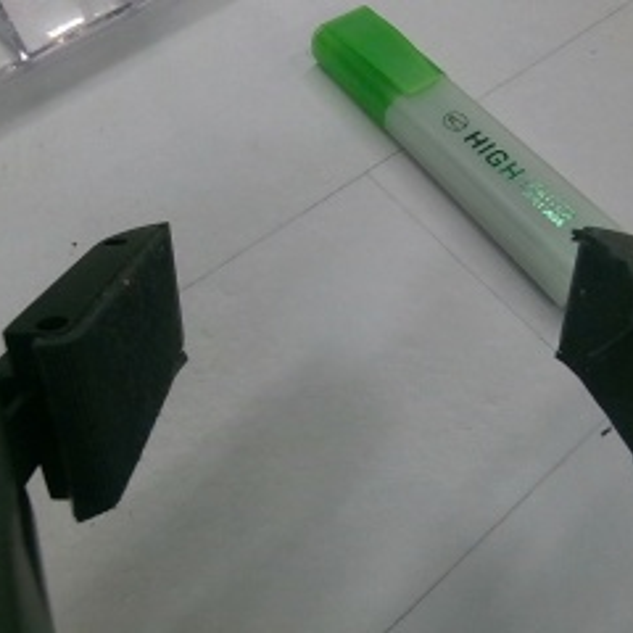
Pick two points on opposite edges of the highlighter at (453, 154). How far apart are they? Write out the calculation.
True size ≈ 2.4 cm
Edges: (429, 179), (491, 117)
Size in pixels = √((491 - 429)² + (179 - 117)²) = 88 px
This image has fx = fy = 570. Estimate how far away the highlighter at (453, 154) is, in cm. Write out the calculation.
Depth = focal length · true size / size in pixels = 570 · 2.4 / 88 = 15.5 cm
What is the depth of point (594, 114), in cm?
17.9
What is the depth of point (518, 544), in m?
0.124
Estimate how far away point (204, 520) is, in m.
0.125
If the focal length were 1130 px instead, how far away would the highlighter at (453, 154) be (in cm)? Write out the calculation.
Depth = focal length · true size / size in pixels = 1130 · 2.4 / 88 = 30.8 cm
